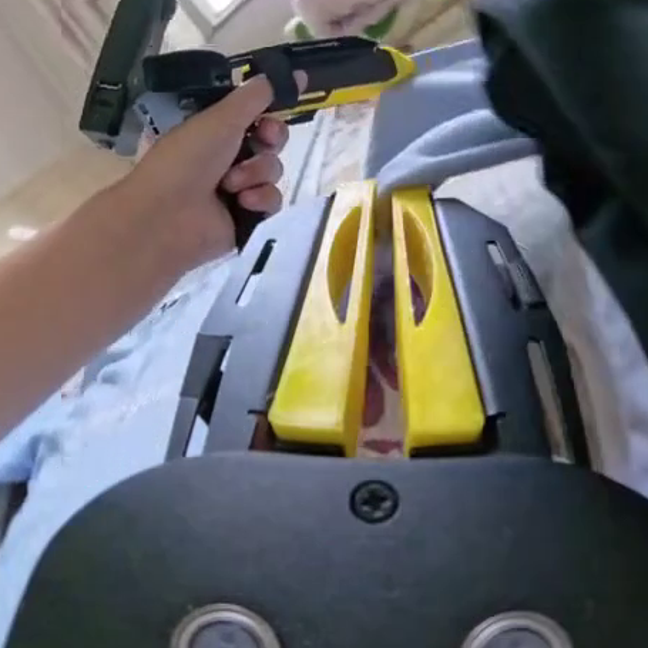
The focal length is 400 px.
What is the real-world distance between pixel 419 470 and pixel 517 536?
0.017 metres

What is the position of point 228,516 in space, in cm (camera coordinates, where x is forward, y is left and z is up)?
(5.6, 1.4, -2.8)

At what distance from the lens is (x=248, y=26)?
5.576ft

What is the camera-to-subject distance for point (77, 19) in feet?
5.334

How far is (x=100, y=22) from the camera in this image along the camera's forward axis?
5.348 feet

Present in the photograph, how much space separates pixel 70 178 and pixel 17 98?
0.688m

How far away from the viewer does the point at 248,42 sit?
69.19 inches

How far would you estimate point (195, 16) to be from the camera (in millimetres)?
1703

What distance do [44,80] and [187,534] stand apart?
3193 millimetres

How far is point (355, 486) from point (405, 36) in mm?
1345

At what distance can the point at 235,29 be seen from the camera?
171.5cm

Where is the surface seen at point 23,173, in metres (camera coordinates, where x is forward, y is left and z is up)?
(1.884, 1.781, 0.711)

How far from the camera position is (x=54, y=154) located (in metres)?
2.071

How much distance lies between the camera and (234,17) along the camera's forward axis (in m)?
1.668

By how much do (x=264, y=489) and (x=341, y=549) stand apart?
0.013 m

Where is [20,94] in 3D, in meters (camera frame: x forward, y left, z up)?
(1.903, 2.033, 1.256)

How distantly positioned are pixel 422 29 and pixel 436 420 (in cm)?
132.5

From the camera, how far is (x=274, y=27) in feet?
5.548
